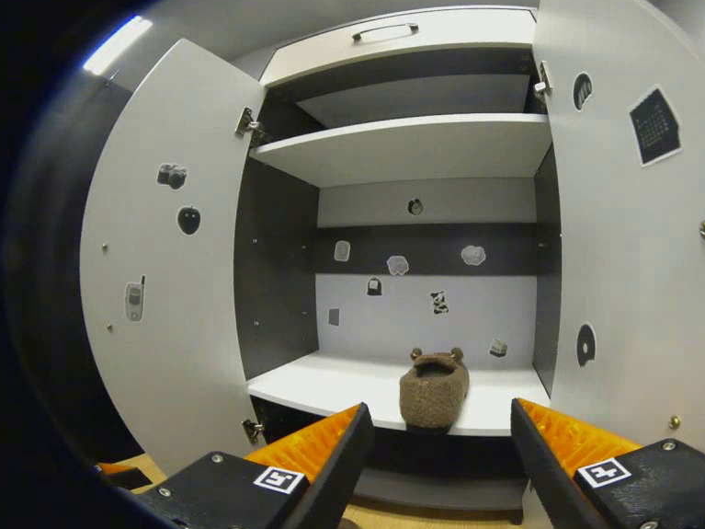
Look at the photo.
Between the spot at <230, 279> and the spot at <316, 328>, the one closer to the camera is the spot at <230, 279>.
Between the spot at <213, 413> and the spot at <526, 424>, the more distant from the lens is the spot at <213, 413>.
Taking depth into account, the spot at <230, 279> and the spot at <316, 328> are 32.1 centimeters apart.
The z-distance from the camera to the spot at <509, 242> is 52.5 centimeters.
Looking through the camera, the spot at <410, 468> is about 42.0 centimeters away.
The spot at <529, 200> has a depth from the camera of 50.5 centimeters.
The spot at <213, 413> and the spot at <509, 242> are 65.3 centimeters apart.
